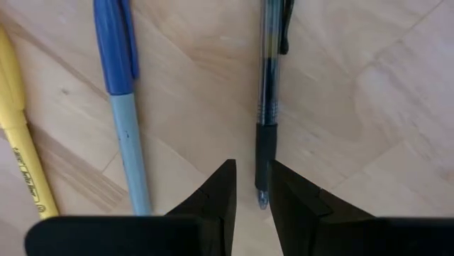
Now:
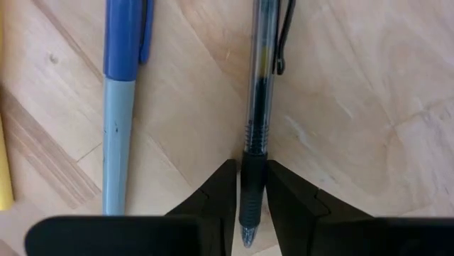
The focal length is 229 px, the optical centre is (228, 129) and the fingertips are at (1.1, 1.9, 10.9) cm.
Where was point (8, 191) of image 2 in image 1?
[52, 207]
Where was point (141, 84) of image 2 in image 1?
[139, 95]
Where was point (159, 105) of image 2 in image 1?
[157, 109]
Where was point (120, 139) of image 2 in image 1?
[132, 143]
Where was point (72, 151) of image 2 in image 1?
[96, 163]
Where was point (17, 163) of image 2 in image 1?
[56, 184]
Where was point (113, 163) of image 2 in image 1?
[130, 163]
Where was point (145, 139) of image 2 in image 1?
[153, 139]
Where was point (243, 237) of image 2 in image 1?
[259, 200]
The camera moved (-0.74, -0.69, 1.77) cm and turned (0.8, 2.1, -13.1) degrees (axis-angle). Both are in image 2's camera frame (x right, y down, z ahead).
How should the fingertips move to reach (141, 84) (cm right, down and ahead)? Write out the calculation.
Match in image 1: (139, 95)
Lens distortion: small
With the camera's turn undone = (139, 95) rotated by (-0.8, -2.1, 13.1) degrees = (139, 77)
Shift in y = 77 - 84 = -7 px, too small to triangulate
Depth by eye ≈ 9.1 cm
Right of the camera = (x - centre x) × depth / focal length = (141 - 228) × 9.1 / 229 = -3.5 cm
Down from the camera = (y - centre y) × depth / focal length = (84 - 129) × 9.1 / 229 = -1.8 cm
From the fingertips = (right, down, depth) - fingertips = (-3.5, -1.8, 9.1) - (1.1, 1.9, 10.9) = (-4.6, -3.7, -1.8) cm
Between the fingers? no
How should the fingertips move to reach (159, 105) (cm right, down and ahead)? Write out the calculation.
Match in image 1: (157, 109)
Lens distortion: small
With the camera's turn undone = (157, 109) rotated by (-0.8, -2.1, 13.1) degrees = (154, 95)
Shift in y = 95 - 105 = -10 px
Pixels from centre = 95 - 129 = -34 px
Depth = (focal length × move down - pixels from centre × move ahead) / shift = (229 × (-0.69) - (-34) × 1.77) / (-10) = (-158.01 - (-60.18)) / (-10) = -97.83 / (-10) = 9.8 cm
Right of the camera = (x - centre x) × depth / focal length = (159 - 228) × 9.8 / 229 = -3.0 cm
Down from the camera = (y - centre y) × depth / focal length = (105 - 129) × 9.8 / 229 = -1.0 cm
From the fingertips = (right, down, depth) - fingertips = (-3.0, -1.0, 9.8) - (1.1, 1.9, 10.9) = (-4.1, -2.9, -1.1) cm
Between the fingers? no
